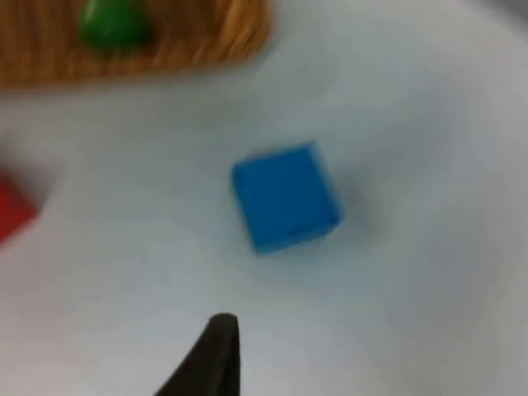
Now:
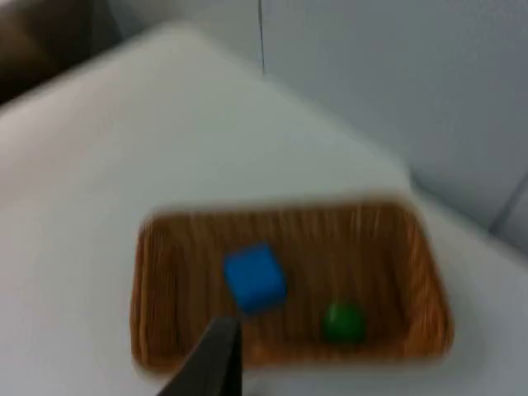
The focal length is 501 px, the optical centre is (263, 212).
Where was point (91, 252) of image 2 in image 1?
out of view
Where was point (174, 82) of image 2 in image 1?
out of view
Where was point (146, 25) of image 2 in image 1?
out of view
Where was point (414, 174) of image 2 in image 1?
out of view
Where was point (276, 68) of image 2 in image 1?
out of view
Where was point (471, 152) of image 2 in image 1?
out of view
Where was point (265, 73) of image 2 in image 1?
out of view
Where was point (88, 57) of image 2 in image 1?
out of view
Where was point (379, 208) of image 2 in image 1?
out of view
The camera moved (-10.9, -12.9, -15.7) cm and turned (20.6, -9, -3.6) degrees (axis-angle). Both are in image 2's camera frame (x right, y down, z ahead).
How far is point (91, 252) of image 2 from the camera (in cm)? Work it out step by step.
Same point in image 1: out of view, so can't triangulate
Depth ≈ 59.5 cm
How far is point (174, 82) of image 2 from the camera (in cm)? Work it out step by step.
Same point in image 1: out of view, so can't triangulate
Depth ≈ 77.2 cm
